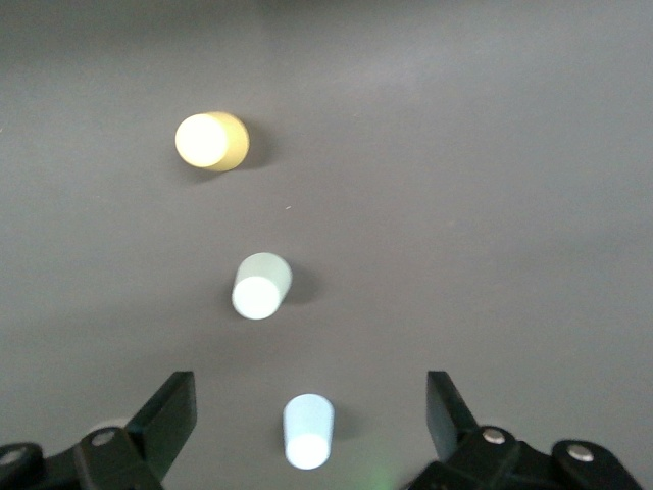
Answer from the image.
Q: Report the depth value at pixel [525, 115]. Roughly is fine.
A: about 532 mm
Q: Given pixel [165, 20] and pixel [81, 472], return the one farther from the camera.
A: pixel [165, 20]
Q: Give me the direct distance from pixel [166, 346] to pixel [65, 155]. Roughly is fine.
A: about 294 mm
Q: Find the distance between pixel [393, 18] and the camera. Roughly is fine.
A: about 494 mm
